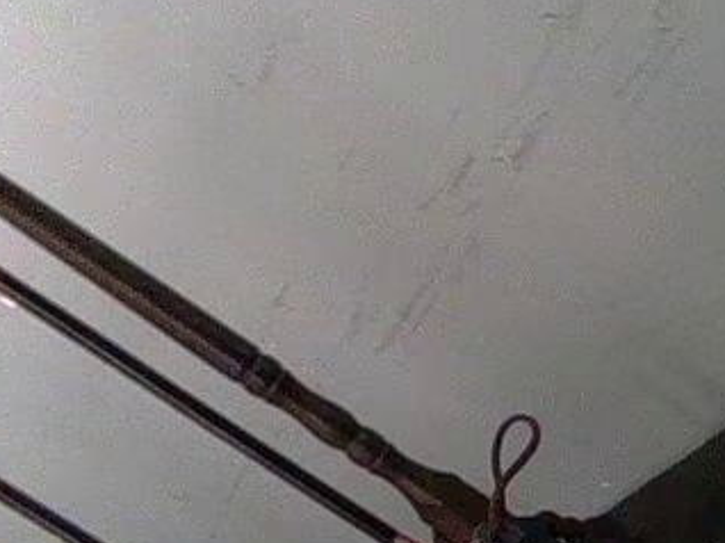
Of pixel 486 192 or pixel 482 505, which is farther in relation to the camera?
pixel 486 192

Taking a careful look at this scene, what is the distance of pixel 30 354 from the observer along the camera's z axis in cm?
60.3

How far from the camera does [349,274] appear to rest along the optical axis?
18.47 inches

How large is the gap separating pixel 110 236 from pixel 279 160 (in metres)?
0.126

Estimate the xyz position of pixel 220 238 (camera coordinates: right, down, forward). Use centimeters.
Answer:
(-7.4, -1.6, 48.5)

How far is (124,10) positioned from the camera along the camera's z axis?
1.397 ft

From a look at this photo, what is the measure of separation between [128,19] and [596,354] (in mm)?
271

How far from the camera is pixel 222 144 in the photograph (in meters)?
0.449

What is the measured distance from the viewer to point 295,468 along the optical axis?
0.293m

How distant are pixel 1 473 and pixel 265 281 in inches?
13.75

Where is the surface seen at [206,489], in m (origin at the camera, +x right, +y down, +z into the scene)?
(-0.109, 0.153, 0.629)

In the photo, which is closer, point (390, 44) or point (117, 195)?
point (390, 44)

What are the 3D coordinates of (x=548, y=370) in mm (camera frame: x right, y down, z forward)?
(97, 52, 459)

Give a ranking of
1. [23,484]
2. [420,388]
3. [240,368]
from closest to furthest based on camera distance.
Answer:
[240,368]
[420,388]
[23,484]

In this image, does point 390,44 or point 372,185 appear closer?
point 390,44

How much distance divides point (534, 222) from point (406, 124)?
7.3 cm

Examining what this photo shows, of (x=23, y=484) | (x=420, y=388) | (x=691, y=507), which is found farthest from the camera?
(x=23, y=484)

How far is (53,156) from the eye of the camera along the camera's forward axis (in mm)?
493

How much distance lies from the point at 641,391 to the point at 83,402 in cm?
37.1

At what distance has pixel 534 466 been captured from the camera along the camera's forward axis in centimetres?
50.3

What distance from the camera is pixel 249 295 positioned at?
1.646 ft

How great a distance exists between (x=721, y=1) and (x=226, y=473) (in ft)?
1.409

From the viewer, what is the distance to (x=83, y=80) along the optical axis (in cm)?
45.8
